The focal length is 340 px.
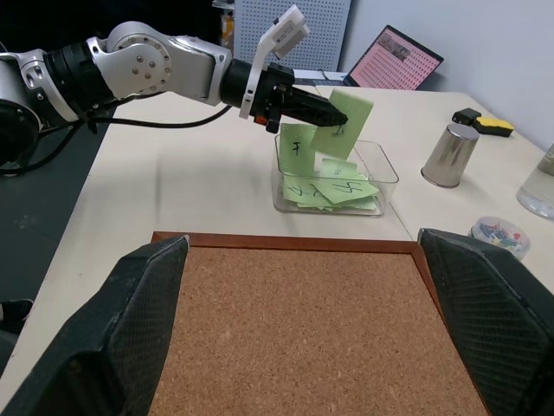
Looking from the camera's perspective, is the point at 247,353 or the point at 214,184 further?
the point at 214,184

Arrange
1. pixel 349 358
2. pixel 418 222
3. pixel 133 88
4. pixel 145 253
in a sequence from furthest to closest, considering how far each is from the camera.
pixel 418 222 > pixel 133 88 > pixel 349 358 > pixel 145 253

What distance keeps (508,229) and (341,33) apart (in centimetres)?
118.2

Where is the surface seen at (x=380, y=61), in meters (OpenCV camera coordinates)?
(0.333, -0.456, 1.057)

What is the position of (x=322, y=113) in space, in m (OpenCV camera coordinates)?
(0.052, -0.101, 0.364)

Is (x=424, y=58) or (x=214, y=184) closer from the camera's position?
(x=214, y=184)

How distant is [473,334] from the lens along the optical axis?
76 mm

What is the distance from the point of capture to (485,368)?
2.81 inches

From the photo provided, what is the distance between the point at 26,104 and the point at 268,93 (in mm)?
220

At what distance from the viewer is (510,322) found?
0.064 metres

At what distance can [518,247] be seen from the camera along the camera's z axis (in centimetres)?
37.1

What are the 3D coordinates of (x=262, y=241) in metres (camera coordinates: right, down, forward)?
(-0.011, 0.034, 0.358)

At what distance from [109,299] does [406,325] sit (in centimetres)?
29.3

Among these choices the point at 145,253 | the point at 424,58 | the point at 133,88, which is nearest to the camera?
the point at 145,253

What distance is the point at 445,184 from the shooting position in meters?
0.508

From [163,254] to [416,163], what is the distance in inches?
21.21

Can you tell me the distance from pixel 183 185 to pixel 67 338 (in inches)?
15.03

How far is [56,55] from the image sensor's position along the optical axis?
304mm

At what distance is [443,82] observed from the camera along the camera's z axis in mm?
901

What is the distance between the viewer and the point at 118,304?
0.063 metres

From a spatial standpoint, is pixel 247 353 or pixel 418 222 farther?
pixel 418 222

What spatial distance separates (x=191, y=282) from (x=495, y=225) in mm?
346

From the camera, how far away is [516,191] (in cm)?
52.3
